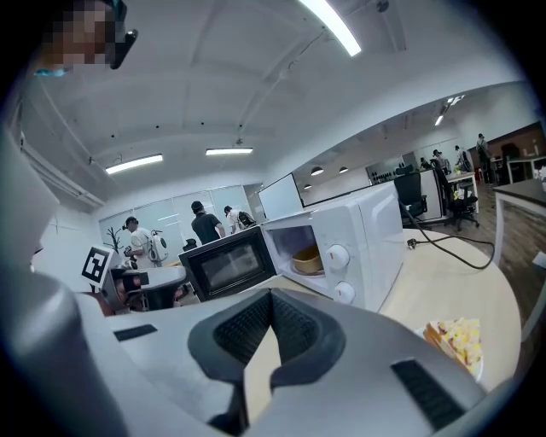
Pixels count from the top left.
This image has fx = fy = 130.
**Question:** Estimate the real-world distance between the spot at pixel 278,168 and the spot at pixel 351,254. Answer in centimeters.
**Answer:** Around 438.4 cm, point to point.

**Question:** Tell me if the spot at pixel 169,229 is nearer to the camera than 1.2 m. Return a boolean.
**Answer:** false

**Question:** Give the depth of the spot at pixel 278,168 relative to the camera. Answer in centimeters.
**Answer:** Close to 414.2 cm.

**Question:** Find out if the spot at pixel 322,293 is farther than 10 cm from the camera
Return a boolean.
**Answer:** true

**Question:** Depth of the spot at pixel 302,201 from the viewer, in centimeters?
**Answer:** The spot at pixel 302,201 sits about 257.2 cm away.

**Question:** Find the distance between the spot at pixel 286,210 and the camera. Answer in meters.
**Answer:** Close to 2.874 m.

